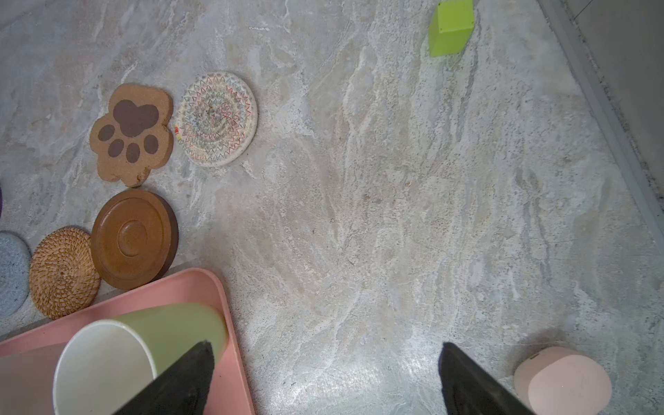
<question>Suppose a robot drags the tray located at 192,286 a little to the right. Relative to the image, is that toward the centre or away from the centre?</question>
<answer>Toward the centre</answer>
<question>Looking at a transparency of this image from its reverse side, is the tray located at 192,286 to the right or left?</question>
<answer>Right</answer>
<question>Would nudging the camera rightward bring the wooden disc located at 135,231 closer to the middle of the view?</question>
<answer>No</answer>
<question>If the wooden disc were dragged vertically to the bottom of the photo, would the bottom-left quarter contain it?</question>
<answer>Yes</answer>
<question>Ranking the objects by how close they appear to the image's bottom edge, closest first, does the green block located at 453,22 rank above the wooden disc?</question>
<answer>No</answer>
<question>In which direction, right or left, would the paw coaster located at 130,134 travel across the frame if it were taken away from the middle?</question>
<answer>Left</answer>
